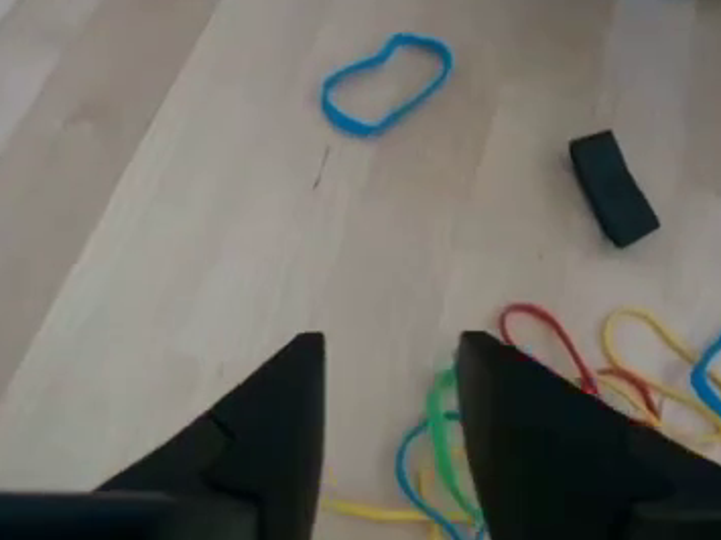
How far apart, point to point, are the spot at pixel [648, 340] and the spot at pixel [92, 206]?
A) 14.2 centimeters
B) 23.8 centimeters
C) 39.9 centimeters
B
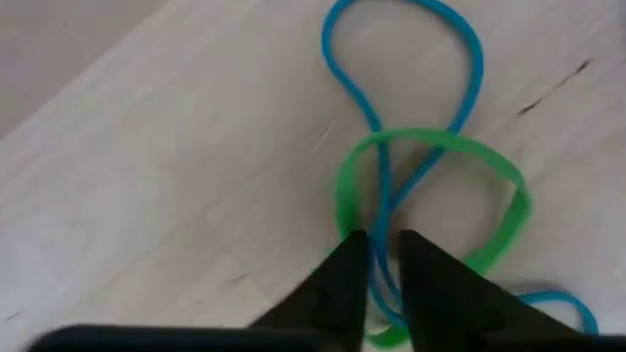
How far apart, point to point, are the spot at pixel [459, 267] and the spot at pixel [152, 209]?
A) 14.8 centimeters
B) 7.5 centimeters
B
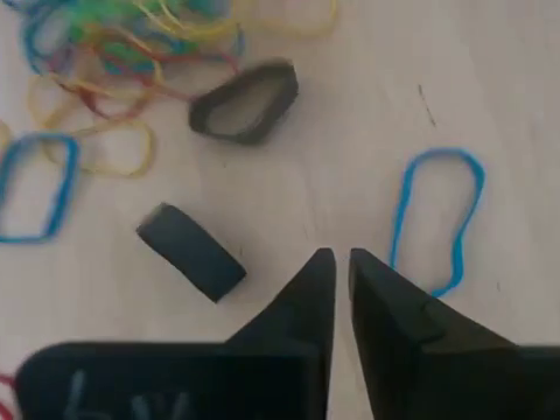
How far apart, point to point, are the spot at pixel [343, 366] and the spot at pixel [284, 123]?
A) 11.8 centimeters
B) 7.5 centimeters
A
